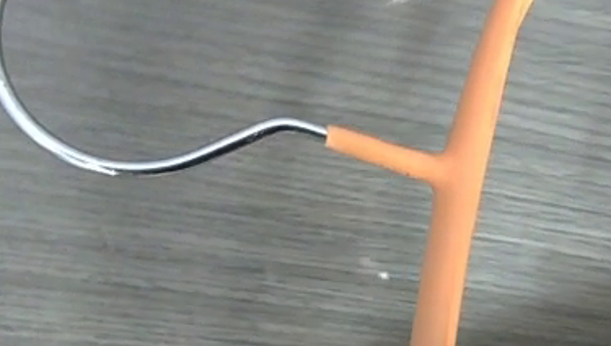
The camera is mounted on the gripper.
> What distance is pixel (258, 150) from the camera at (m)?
0.184
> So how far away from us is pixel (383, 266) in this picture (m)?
0.191
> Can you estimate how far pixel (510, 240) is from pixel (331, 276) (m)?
0.050
